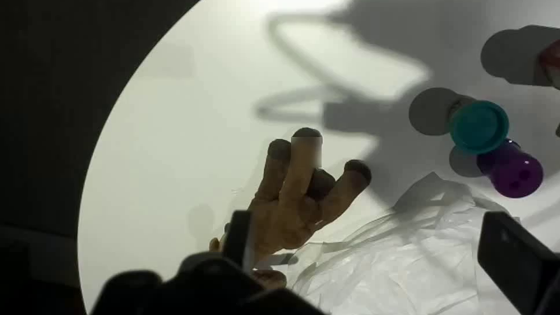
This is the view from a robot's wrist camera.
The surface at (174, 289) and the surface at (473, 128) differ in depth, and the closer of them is the surface at (174, 289).
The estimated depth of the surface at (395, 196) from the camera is 49 cm.
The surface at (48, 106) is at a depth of 140 cm.
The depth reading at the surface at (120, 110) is 50 cm.
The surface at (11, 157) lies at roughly 149 cm from the camera.
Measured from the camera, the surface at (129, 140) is 51 cm away.
